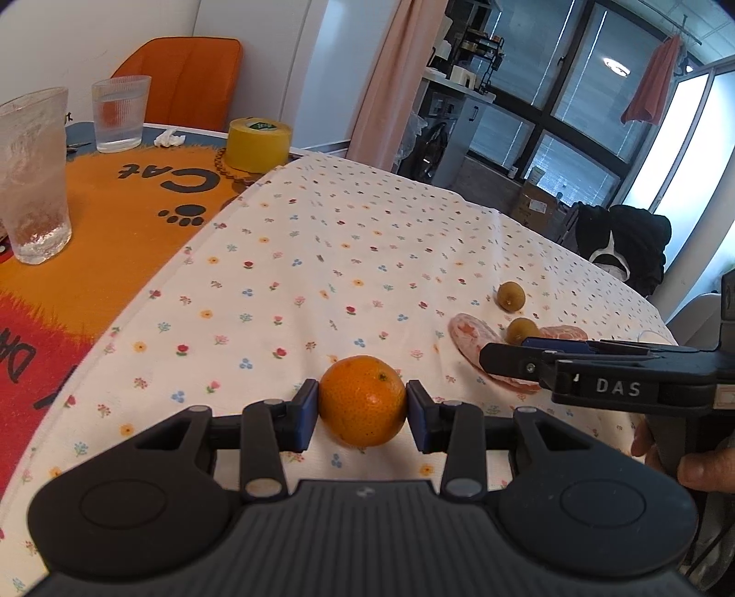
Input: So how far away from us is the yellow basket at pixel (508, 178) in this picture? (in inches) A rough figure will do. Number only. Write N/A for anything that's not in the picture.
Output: N/A
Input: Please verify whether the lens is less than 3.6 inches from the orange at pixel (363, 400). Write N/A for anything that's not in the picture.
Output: no
